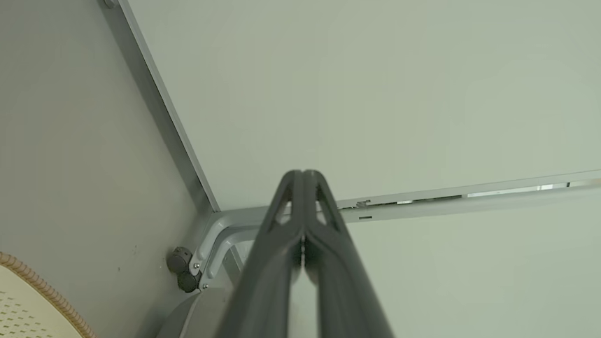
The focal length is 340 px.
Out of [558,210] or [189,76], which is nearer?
[189,76]

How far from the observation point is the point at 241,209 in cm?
96.6

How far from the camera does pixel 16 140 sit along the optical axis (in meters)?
0.51

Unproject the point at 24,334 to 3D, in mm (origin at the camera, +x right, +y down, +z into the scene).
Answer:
(-347, 209, 409)

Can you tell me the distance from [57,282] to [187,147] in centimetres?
41.8

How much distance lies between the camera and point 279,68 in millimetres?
729

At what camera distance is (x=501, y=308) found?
1.10 metres

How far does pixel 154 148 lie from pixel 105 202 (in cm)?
21.2

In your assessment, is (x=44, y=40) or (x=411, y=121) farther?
(x=411, y=121)

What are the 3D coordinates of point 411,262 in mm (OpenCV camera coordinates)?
(329, 277, 1019)

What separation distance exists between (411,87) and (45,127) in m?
0.70

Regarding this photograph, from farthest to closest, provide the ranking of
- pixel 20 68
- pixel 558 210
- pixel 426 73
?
pixel 558 210 → pixel 426 73 → pixel 20 68

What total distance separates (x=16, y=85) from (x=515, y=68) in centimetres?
90.3

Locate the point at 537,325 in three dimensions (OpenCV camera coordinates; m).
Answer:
(0.787, 0.518, 1.128)

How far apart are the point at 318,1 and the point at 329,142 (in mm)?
313

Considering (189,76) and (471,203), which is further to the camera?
(471,203)

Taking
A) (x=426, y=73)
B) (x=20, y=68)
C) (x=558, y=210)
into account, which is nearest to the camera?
(x=20, y=68)

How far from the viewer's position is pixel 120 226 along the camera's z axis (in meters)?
0.69

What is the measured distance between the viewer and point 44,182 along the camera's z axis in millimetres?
542

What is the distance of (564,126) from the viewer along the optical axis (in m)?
0.74

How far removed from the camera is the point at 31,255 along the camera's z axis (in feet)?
1.67

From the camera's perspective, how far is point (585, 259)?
0.95m

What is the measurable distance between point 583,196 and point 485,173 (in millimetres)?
260
